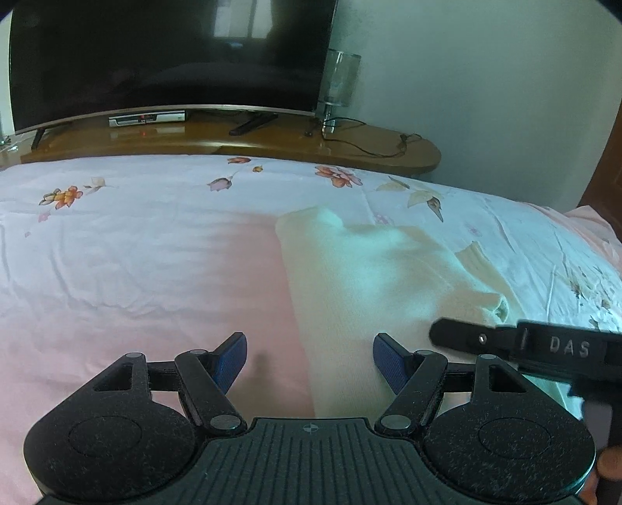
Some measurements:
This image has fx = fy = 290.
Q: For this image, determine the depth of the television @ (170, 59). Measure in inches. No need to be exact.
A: 24 inches
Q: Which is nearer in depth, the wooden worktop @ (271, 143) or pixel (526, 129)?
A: The wooden worktop @ (271, 143)
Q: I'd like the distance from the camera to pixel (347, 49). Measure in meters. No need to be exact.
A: 0.82 meters
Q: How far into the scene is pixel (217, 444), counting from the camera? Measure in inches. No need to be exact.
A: 2 inches
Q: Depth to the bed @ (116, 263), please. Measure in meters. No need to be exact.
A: 0.22 meters
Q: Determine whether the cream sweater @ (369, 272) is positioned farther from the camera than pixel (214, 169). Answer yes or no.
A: No
